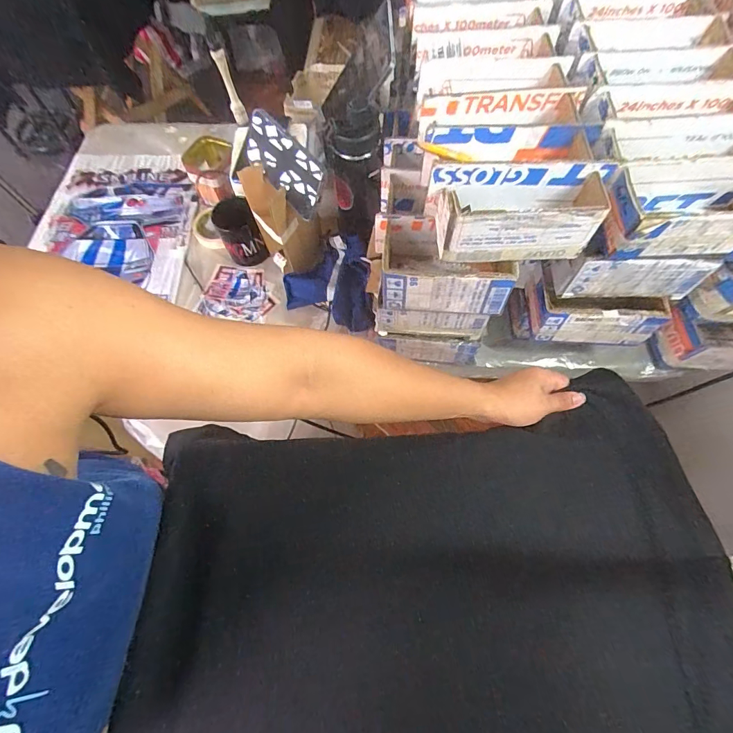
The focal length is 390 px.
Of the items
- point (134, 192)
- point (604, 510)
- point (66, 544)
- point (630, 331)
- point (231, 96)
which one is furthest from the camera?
point (134, 192)

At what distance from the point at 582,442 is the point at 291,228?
1.735ft

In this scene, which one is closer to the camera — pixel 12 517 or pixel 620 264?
pixel 12 517

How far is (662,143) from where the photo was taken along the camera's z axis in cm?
44.3

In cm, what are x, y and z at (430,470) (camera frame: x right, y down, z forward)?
(8.2, 13.2, 50.1)

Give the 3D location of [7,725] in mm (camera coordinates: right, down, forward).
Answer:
(-201, 201, 220)

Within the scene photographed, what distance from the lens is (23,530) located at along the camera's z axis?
21.9cm

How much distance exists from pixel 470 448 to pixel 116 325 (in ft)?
1.326

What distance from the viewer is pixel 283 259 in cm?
73.0

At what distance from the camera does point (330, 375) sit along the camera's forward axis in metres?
0.373

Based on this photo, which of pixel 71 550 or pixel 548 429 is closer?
pixel 71 550

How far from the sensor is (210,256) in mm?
801

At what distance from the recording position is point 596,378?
50.0cm

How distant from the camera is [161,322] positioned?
0.862 feet

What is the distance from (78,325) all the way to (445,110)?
0.458 metres

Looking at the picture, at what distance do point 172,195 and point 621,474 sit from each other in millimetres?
984

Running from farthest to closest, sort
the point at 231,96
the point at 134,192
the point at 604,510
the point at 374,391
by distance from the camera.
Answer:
1. the point at 134,192
2. the point at 231,96
3. the point at 604,510
4. the point at 374,391

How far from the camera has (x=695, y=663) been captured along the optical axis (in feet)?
1.263

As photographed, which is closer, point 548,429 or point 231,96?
point 548,429

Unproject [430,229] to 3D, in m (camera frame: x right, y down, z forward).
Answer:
(0.083, -0.178, 0.512)

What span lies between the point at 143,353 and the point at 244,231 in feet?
1.773

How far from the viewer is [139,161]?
0.942 m

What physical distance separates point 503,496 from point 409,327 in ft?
0.847
